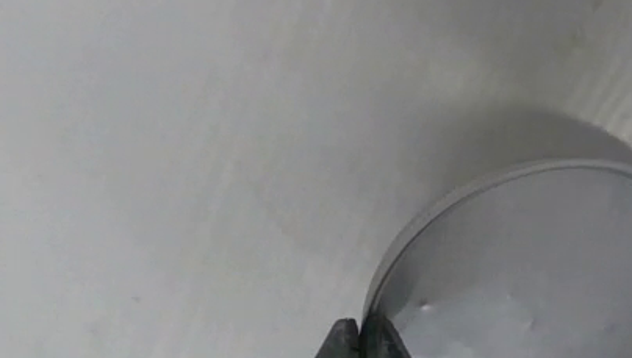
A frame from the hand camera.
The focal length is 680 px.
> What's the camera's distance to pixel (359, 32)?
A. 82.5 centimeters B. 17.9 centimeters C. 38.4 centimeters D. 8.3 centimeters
B. 17.9 centimeters
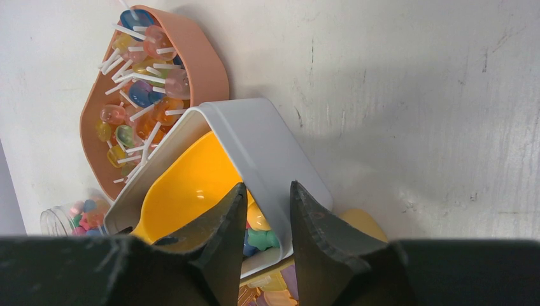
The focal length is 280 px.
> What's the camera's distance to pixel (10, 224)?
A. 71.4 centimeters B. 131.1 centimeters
A. 71.4 centimeters
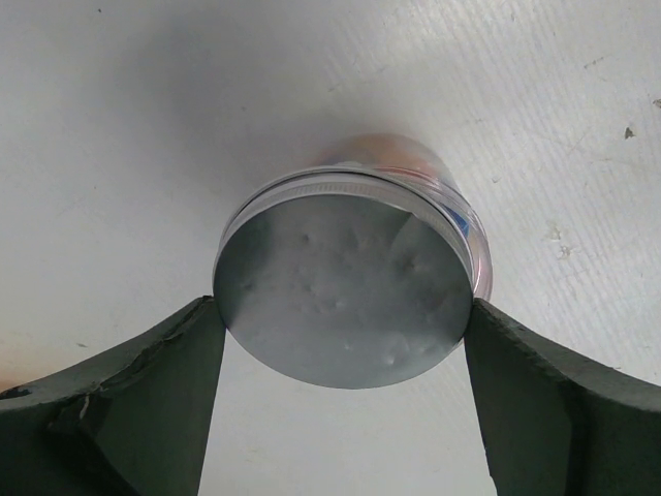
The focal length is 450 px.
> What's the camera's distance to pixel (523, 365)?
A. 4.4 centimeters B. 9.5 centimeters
B. 9.5 centimeters
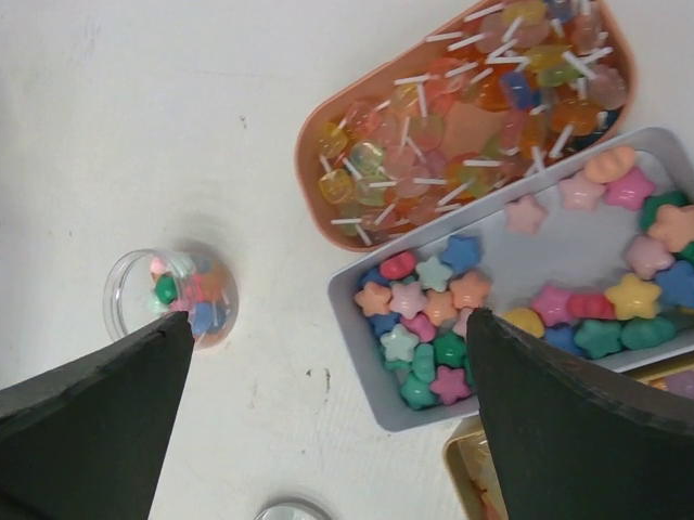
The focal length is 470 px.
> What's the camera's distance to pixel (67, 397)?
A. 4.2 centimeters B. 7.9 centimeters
B. 7.9 centimeters
